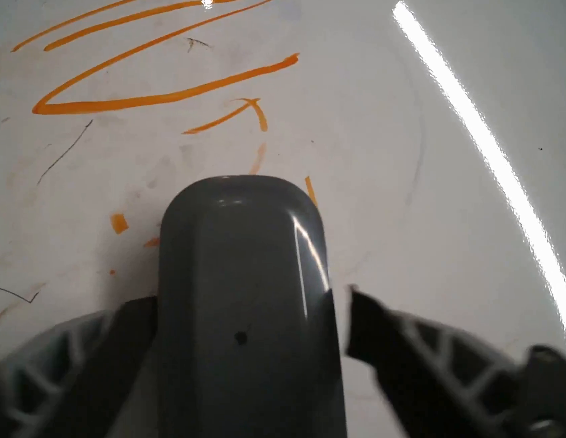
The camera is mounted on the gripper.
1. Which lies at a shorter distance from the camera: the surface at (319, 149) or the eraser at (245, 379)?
eraser at (245, 379)
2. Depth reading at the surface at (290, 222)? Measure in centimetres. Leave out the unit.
11
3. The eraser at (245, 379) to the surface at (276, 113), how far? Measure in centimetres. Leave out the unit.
12
